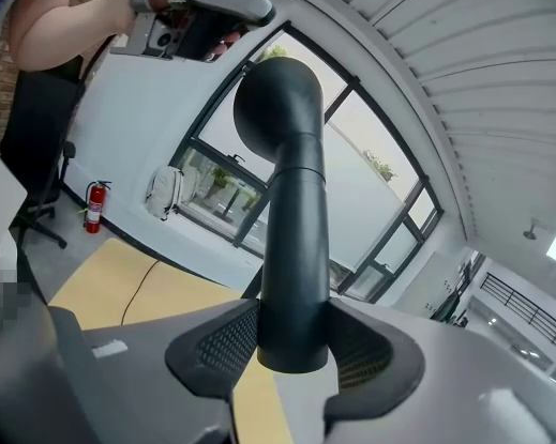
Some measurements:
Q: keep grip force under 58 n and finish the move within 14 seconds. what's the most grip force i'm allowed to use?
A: grip force has to stay under 58 n.
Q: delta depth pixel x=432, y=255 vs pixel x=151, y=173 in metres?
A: By about 0.76 m.
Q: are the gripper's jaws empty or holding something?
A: holding something
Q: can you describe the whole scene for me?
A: a gripper is holding a black cylindrical thing with a rounded, wider top, in a bright room with big dark-framed windows. there's a pale yellow surface below, a red fire extinguisher and a black office chair on the left, and a white bag by the window. someone's arm reaches in at the top left, next to a grey device.
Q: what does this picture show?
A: a wide-angle view of a gripper holding up a black cylindrical object in a white room with large windows.
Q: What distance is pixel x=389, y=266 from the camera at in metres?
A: Pixel x=389, y=266 sits about 2.22 m away.
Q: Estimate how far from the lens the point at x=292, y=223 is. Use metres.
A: Somewhere near 0.11 m.
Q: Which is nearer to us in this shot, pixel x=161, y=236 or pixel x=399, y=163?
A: Pixel x=161, y=236 is closer.
